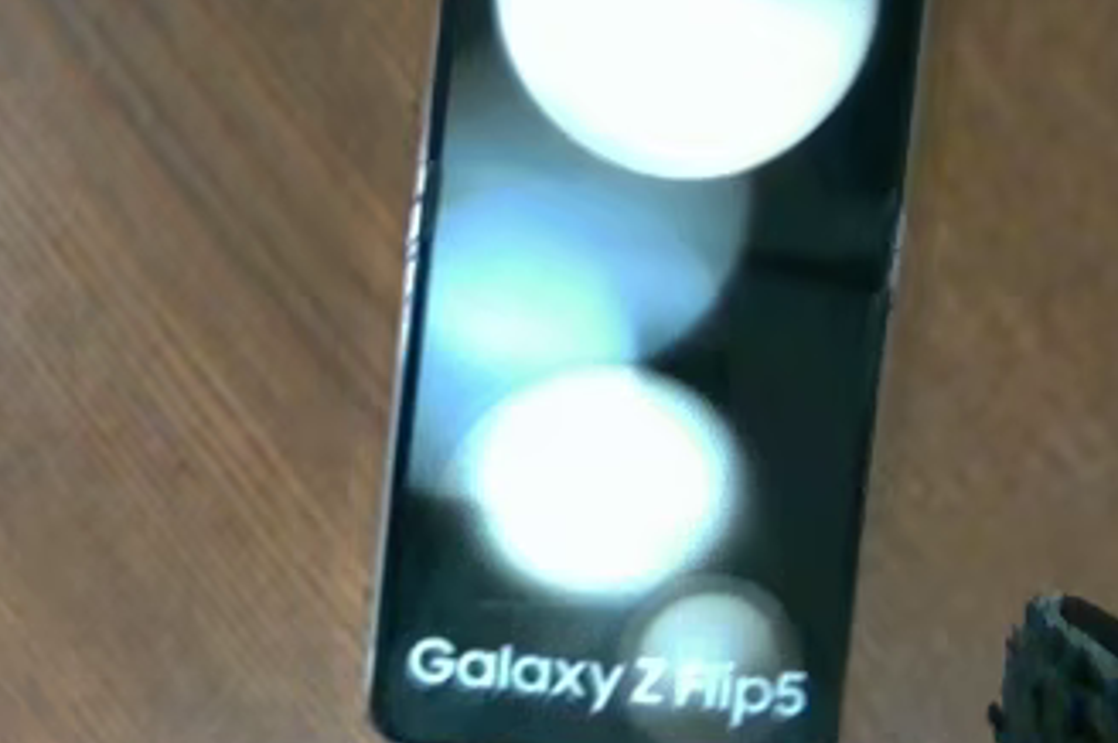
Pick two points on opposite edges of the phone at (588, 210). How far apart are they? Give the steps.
True size ≈ 7.2 cm
Endpoints: (416, 190), (896, 246)
Size in pixels = √((896 - 416)² + (246 - 190)²) = 483 px
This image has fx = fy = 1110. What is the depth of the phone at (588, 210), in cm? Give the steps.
Distance from the camera = focal length × true size / size in pixels = 1110 × 7.2 / 483 = 16.5 cm
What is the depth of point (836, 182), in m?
0.165
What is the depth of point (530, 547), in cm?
16.4
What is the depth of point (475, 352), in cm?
16.4
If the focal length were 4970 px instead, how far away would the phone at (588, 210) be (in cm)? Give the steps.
Distance from the camera = focal length × true size / size in pixels = 4970 × 7.2 / 483 = 74.1 cm
